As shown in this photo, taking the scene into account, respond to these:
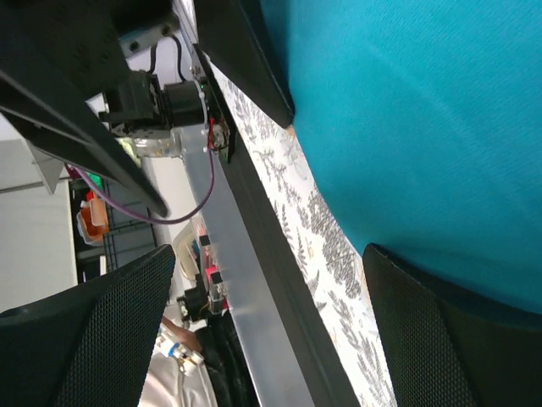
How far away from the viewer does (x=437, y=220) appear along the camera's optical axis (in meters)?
0.116

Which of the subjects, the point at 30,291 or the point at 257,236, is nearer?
the point at 257,236

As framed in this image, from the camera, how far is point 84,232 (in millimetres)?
2467

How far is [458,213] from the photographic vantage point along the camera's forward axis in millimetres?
108

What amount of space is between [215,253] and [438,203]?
0.746 m

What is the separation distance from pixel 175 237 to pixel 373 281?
2.422 m

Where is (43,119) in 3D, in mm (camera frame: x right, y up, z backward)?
(-88, 34, -127)

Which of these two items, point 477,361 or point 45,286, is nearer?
point 477,361

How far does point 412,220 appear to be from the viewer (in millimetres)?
126

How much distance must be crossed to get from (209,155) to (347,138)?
460 millimetres

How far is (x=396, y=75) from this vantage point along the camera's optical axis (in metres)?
0.115

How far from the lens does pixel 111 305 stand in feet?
0.295

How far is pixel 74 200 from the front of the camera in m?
2.775

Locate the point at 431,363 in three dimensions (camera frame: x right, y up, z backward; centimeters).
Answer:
(4.1, -4.0, -8.5)

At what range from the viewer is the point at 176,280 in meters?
2.325

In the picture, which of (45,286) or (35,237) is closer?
(45,286)

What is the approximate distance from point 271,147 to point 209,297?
820mm
